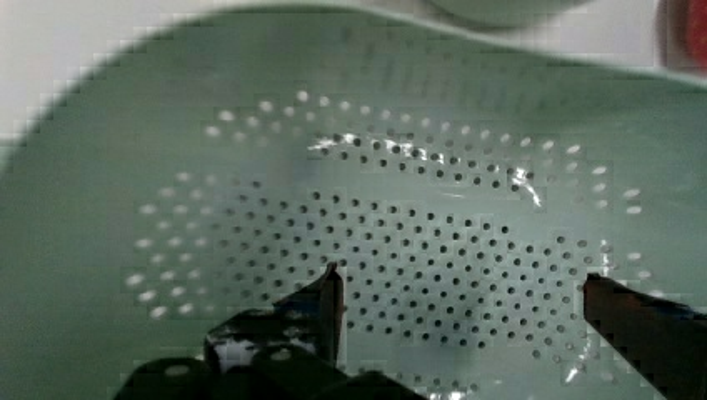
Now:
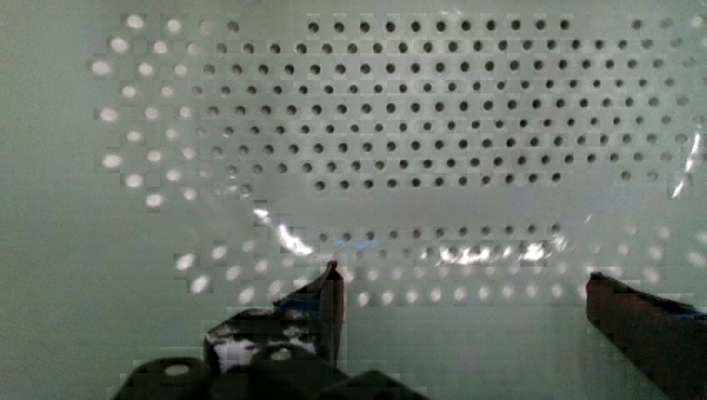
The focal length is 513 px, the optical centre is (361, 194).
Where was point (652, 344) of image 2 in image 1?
on the gripper
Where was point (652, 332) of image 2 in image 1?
on the gripper
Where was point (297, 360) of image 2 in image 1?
on the gripper
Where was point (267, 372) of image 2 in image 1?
on the gripper
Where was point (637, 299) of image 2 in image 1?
on the gripper
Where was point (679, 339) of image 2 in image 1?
on the gripper
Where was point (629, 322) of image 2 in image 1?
on the gripper
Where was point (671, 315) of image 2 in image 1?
on the gripper
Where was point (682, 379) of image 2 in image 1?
on the gripper
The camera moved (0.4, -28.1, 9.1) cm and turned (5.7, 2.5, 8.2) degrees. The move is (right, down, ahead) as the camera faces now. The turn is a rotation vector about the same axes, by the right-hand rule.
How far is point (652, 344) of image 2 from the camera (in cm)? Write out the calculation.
Same point in image 1: it moves with the camera, so can't triangulate
Depth ≈ 13.5 cm
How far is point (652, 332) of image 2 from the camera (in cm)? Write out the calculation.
Same point in image 1: it moves with the camera, so can't triangulate
Depth ≈ 13.5 cm
